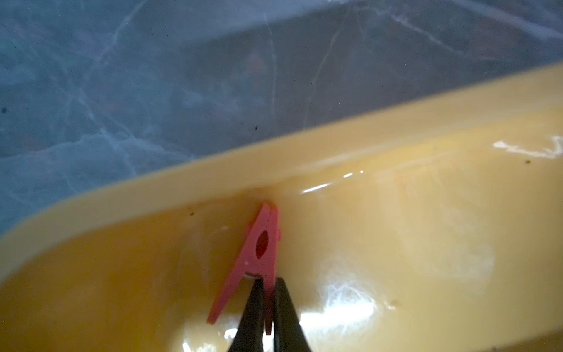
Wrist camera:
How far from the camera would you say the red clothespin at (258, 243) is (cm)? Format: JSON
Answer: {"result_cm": 9.0}
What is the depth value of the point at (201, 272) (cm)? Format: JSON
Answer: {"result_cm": 9.3}
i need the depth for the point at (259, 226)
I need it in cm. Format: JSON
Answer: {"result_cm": 8.9}
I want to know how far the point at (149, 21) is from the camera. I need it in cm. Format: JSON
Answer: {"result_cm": 9.2}
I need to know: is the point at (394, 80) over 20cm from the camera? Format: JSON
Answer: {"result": false}
